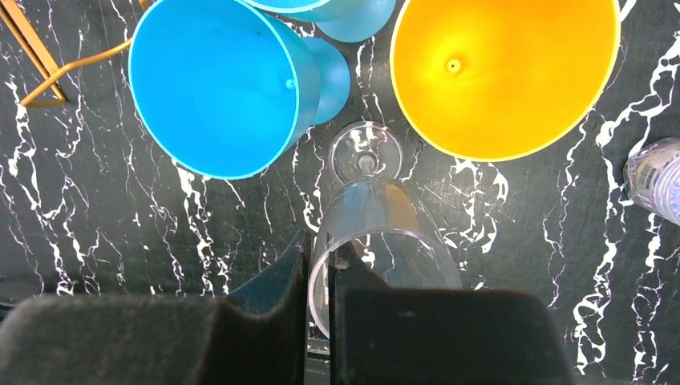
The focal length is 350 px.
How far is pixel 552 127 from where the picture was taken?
0.472 ft

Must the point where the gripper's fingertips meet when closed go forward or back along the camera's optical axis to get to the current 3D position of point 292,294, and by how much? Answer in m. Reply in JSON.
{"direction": "back", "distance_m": 0.070}

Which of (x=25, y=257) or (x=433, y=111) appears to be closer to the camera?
(x=433, y=111)

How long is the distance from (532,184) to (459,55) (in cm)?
14.1

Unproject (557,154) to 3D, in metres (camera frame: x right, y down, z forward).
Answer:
(0.184, -0.035, 0.292)

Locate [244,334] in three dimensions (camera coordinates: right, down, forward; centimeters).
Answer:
(-1.2, 1.7, 4.3)

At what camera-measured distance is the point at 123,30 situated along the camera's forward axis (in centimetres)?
32.4

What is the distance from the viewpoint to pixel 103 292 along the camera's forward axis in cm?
43.4

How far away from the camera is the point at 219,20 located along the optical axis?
0.178 m

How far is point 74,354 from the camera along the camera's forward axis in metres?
0.030

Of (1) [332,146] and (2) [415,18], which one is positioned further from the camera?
(1) [332,146]

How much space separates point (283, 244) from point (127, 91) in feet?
0.716

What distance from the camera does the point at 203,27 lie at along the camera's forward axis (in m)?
0.178

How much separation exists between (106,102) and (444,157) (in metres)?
0.340

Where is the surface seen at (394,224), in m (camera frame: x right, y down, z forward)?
(0.018, 0.010, 0.116)

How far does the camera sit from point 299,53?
6.31 inches

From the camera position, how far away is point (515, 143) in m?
0.151

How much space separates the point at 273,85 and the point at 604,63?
0.196 m

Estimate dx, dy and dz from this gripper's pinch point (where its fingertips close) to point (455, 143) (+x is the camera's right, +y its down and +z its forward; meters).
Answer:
(0.061, -0.042, 0.011)

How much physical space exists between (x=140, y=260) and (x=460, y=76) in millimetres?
394

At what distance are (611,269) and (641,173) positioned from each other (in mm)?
101

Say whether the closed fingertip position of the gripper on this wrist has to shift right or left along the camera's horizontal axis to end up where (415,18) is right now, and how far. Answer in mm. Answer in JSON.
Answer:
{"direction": "right", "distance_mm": 41}

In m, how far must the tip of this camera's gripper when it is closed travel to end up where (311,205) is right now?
0.198

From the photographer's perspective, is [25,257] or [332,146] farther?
[25,257]

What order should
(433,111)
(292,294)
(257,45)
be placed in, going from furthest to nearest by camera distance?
(257,45)
(433,111)
(292,294)

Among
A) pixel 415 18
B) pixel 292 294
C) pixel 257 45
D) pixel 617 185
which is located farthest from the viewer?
pixel 617 185

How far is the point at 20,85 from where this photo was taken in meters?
0.362
